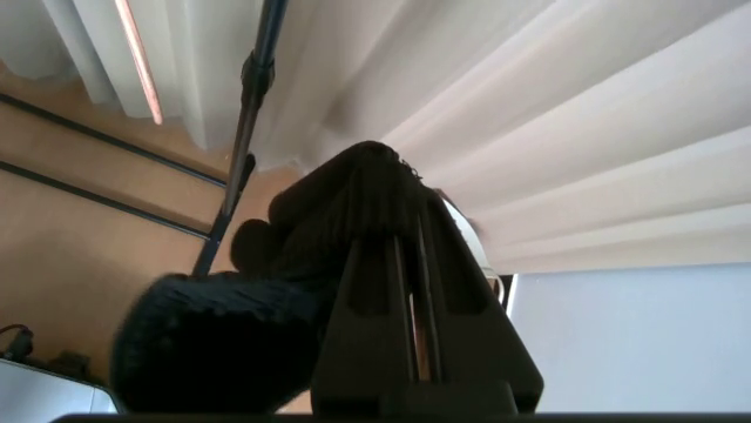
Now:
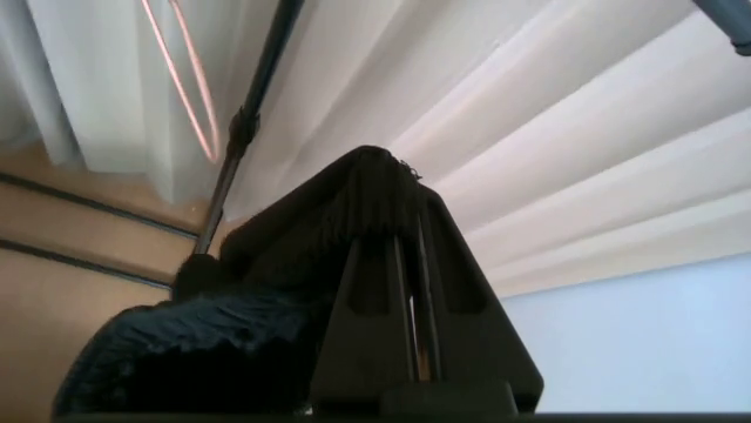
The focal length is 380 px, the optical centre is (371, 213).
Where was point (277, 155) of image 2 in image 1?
[308, 108]
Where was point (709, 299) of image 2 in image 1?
out of view
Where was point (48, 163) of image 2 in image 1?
[88, 102]
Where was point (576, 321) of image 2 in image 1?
[617, 309]
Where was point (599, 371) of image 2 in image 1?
[635, 365]
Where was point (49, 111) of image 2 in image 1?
[83, 50]
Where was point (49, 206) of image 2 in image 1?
[89, 147]
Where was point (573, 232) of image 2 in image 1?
[628, 215]
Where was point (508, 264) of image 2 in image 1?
[549, 242]
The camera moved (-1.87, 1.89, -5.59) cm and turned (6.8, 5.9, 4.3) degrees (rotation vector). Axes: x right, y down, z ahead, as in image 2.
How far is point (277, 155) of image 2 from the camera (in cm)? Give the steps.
Same point in image 1: (308, 108)
Lens distortion: small
Corrected for the turn = (308, 108) rotated by (-6.8, -5.9, -4.3) degrees = (263, 160)
Shift in x = 263 - 277 = -14 px
Pixels from centre = 263 - 371 = -108 px
Depth = (focal length · move right - pixels from centre · move ahead) / shift = (380 · (-1.87) - (-108) · (-5.59)) / (-14) = (-710.6 - 603.72) / (-14) = -1314.32 / (-14) = 93.9 cm
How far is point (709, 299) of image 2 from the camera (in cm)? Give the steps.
Same point in image 1: out of view, so can't triangulate
Depth ≈ 83.1 cm
